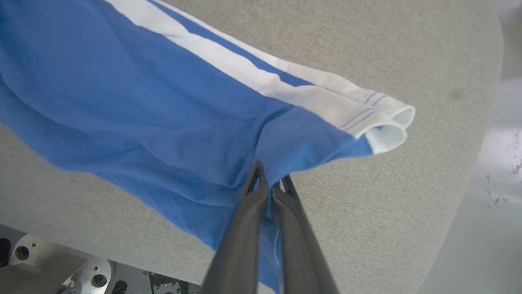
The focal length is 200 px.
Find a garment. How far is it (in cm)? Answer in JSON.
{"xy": [147, 102], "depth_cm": 14.4}
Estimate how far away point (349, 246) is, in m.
0.21
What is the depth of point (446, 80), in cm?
23.1
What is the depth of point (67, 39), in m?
0.13
